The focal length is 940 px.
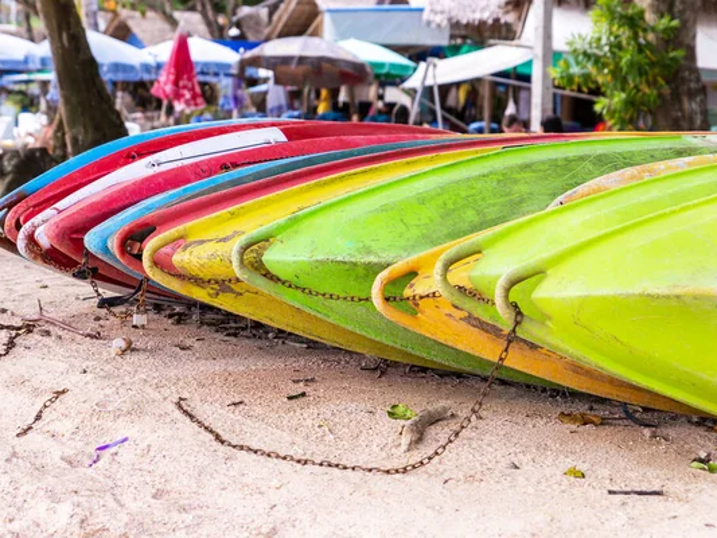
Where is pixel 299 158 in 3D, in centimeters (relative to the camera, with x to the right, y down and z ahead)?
(-33, -62, 528)

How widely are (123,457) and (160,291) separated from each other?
2.14 meters

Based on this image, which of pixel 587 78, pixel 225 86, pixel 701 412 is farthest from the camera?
pixel 225 86

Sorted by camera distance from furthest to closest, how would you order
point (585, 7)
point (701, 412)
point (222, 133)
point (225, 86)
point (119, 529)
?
point (225, 86) > point (585, 7) > point (222, 133) > point (701, 412) > point (119, 529)

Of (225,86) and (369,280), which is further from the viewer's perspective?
(225,86)

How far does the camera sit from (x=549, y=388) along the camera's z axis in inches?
165

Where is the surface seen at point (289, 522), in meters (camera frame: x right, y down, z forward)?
(-0.21, 0.79, 2.95)

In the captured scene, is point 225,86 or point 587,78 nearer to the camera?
point 587,78

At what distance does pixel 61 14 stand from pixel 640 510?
8433mm

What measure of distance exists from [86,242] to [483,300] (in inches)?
87.4

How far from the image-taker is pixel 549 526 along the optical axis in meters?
2.85

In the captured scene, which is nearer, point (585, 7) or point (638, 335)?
point (638, 335)

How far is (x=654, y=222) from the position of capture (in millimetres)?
3290

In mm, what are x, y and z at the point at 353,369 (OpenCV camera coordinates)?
(-26, 491, 4629)

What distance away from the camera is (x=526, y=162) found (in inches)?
179

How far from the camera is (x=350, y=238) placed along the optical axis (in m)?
3.80

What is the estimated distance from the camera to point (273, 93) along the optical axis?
53.3ft

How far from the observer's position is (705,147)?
16.3 feet

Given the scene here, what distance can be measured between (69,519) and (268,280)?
1257 millimetres

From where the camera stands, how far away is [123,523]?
2.98 meters

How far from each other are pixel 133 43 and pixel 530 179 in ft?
72.3

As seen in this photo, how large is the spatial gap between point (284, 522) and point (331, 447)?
0.63 meters

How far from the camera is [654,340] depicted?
9.99 ft
